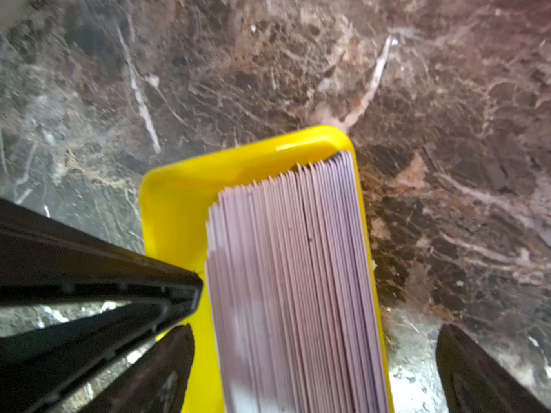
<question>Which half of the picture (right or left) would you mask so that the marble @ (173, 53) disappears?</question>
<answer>left</answer>
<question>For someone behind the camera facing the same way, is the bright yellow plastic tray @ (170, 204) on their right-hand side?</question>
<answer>no</answer>
